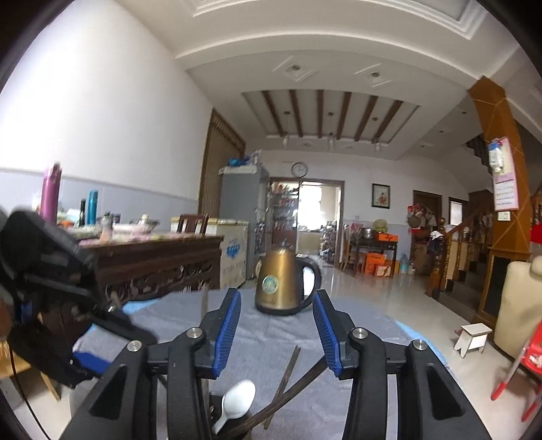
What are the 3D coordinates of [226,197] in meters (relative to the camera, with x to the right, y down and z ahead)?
(-0.729, -0.638, 3.098)

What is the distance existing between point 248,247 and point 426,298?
2719 millimetres

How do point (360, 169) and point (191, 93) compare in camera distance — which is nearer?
point (191, 93)

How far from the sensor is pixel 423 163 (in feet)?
13.000

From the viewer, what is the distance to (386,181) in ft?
13.913

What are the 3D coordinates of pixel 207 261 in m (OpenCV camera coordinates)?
(-0.325, 0.112, 0.973)

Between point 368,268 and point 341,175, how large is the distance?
2157mm

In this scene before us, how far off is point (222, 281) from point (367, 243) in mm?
2903

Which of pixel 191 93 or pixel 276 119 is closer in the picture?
pixel 191 93

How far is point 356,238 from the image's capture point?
12.971 ft

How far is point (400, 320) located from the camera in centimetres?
170.1

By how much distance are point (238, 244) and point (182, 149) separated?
1.320 meters

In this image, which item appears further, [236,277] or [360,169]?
[360,169]

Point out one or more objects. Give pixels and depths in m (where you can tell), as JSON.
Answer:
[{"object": "brass kettle", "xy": [281, 281], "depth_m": 0.602}, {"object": "spoon", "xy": [237, 403]}]

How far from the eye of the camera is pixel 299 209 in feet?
15.548

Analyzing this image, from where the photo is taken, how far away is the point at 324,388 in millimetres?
265

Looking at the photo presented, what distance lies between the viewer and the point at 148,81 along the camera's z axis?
122.6cm

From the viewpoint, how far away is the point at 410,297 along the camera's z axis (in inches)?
94.08
